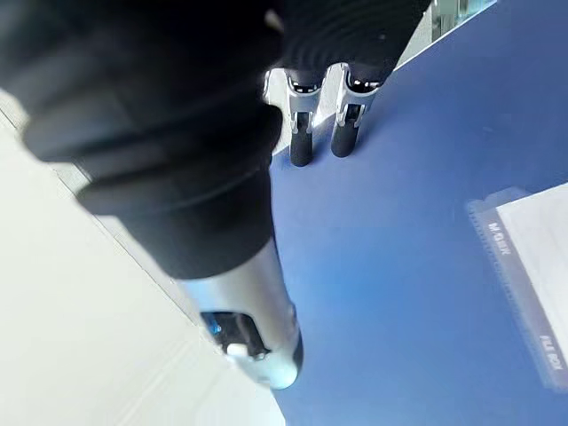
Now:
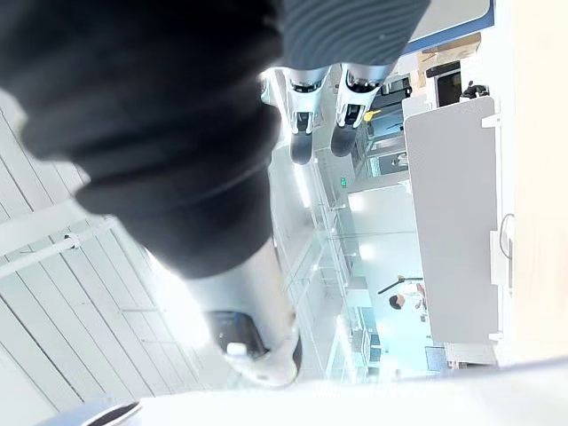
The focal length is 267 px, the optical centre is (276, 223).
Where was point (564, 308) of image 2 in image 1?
out of view
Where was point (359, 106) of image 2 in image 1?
on the gripper
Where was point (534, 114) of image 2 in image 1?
out of view
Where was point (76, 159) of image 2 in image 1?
on the gripper
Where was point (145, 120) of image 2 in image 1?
on the gripper
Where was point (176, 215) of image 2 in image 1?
on the gripper
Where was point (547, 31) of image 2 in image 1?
out of view
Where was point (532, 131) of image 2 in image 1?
out of view
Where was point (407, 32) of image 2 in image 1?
on the gripper
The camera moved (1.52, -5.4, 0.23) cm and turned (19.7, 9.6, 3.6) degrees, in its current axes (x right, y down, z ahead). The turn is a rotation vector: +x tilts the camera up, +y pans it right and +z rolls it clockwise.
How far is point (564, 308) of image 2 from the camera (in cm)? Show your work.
Match in image 1: out of view, so can't triangulate
Estimated depth ≈ 23.5 cm
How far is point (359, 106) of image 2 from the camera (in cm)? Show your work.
Match in image 1: it moves with the camera, so can't triangulate
Estimated depth ≈ 15.3 cm
